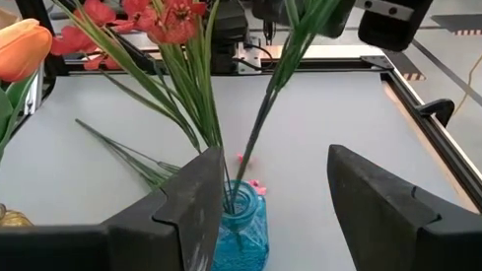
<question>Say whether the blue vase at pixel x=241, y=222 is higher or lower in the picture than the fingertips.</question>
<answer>Lower.</answer>
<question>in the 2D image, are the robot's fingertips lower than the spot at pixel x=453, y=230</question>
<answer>No.</answer>
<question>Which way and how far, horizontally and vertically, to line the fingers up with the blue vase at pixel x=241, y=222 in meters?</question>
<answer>Left: 0.015 metres, down: 0.146 metres.</answer>
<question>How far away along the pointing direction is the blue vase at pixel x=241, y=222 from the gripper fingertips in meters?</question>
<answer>Around 0.139 metres.</answer>
